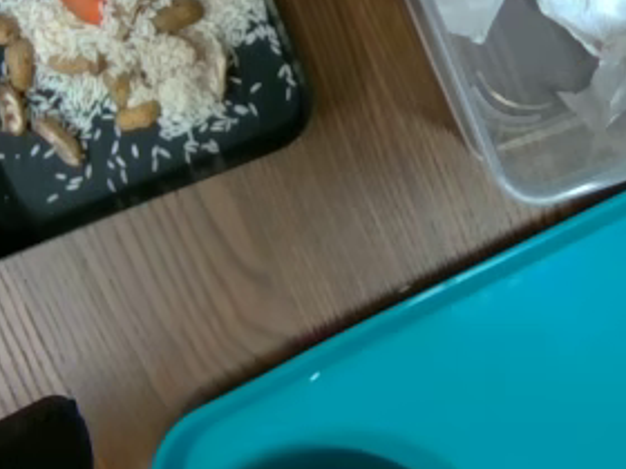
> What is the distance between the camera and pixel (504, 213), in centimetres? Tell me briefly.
Pixel (504, 213) appears at a camera distance of 37.3 centimetres.
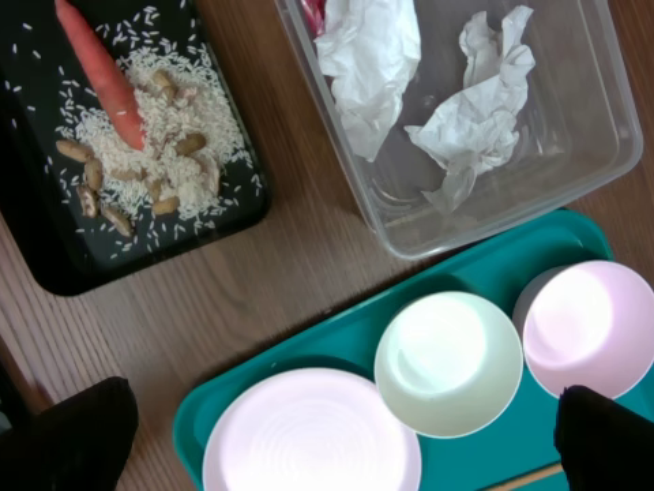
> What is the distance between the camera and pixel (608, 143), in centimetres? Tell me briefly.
Pixel (608, 143) appears at a camera distance of 29.5 centimetres.
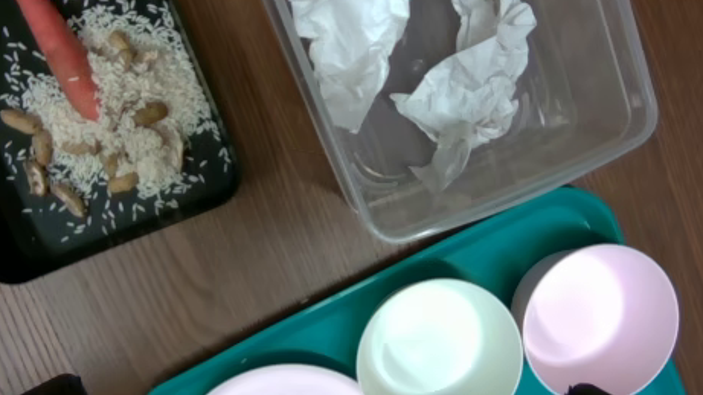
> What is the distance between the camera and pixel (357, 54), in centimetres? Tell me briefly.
Pixel (357, 54) appears at a camera distance of 32.7 centimetres.
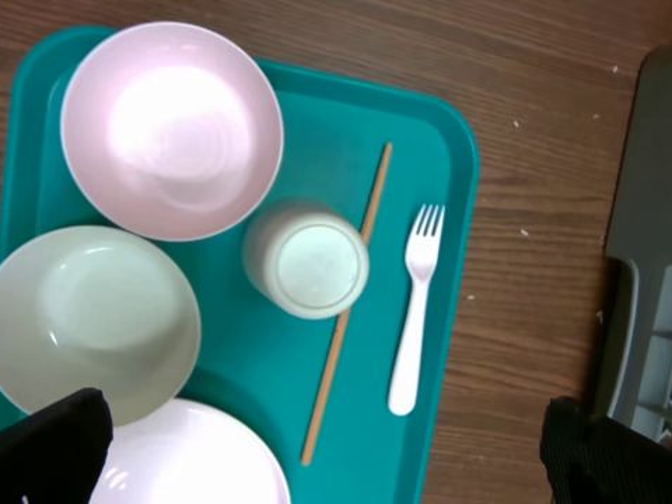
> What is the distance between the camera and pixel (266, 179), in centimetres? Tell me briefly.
Pixel (266, 179) appears at a camera distance of 27.1 centimetres.
